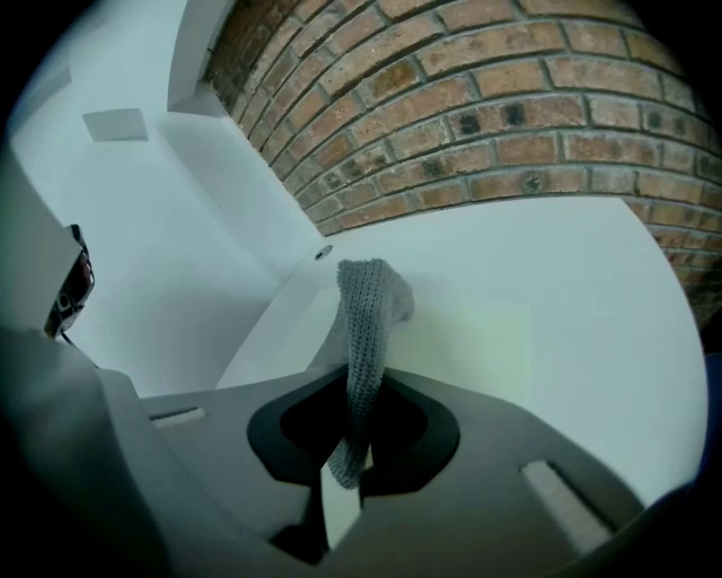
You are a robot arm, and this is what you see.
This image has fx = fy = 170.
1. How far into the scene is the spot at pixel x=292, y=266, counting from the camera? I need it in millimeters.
Around 542mm.
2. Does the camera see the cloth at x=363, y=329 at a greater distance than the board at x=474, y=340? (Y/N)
N
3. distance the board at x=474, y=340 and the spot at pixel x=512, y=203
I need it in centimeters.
27.6cm or so.
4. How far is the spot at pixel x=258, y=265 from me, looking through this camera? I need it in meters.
Somewhere near 0.462m.
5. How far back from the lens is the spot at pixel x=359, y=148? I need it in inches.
That's 12.0in.
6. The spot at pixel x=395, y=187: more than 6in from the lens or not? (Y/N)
Y
